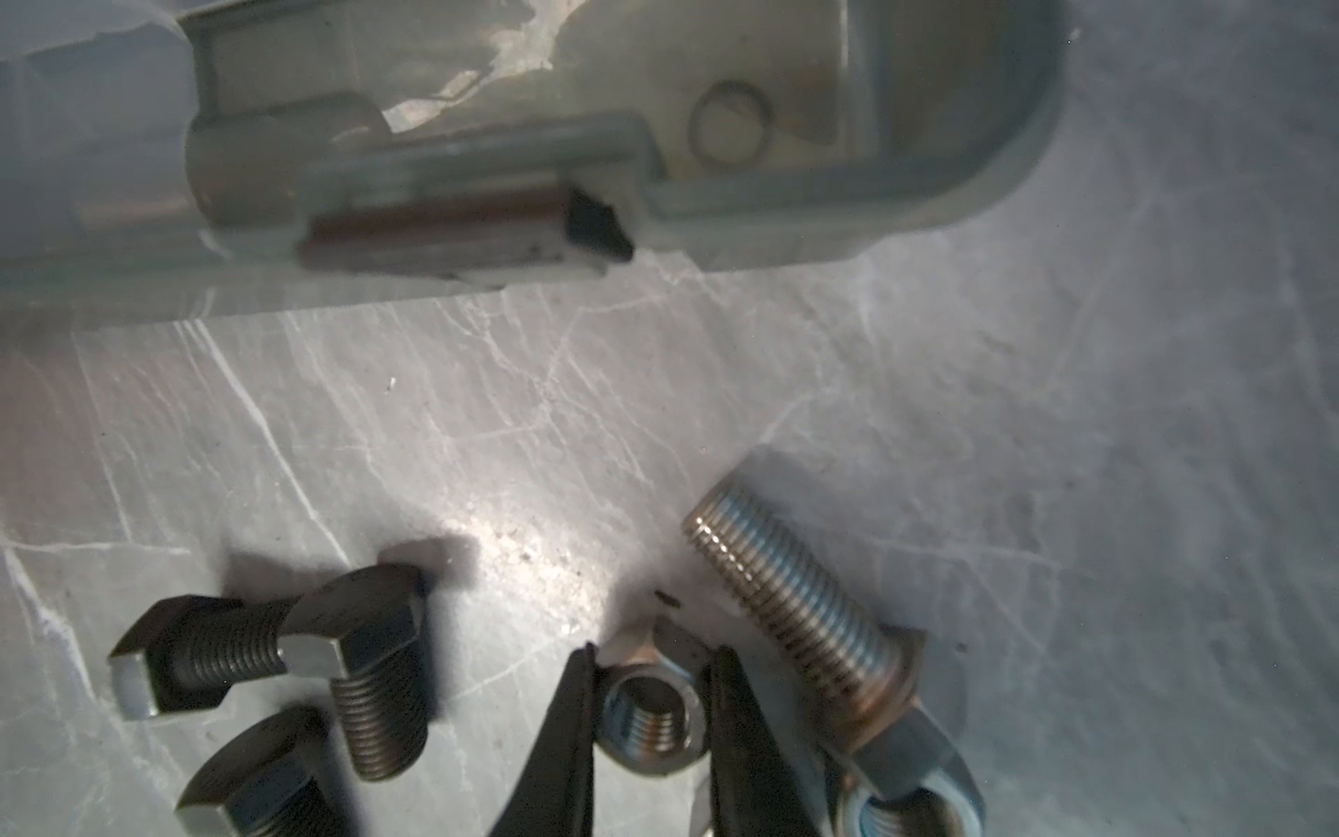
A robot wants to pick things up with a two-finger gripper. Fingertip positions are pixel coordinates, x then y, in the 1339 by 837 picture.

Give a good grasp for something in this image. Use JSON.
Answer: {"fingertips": [[732, 685], [868, 513]]}

